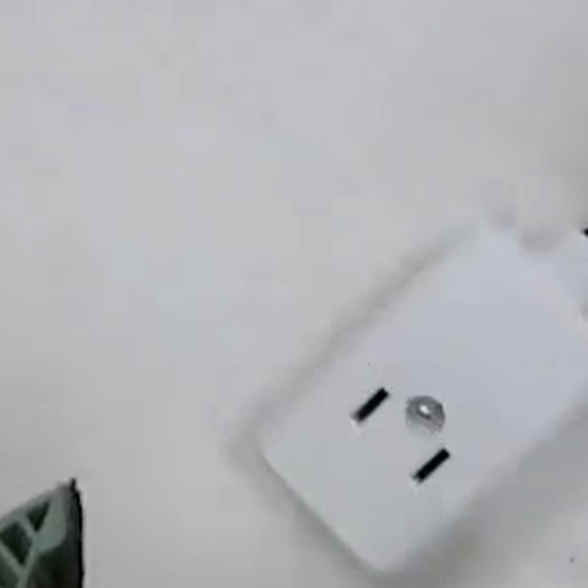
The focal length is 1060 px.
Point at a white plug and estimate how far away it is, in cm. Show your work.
Position in the image: (488, 352)
Edges: (387, 307), (526, 456)
Size in pixels = √((526 − 387)² + (456 − 307)²) = 204 px
Real size ≈ 2.8 cm
Distance = focal length × real size / size in pixels = 1060 × 2.8 / 204 = 14.5 cm
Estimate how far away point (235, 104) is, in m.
0.174
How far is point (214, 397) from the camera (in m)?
0.184
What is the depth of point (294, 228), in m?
0.173
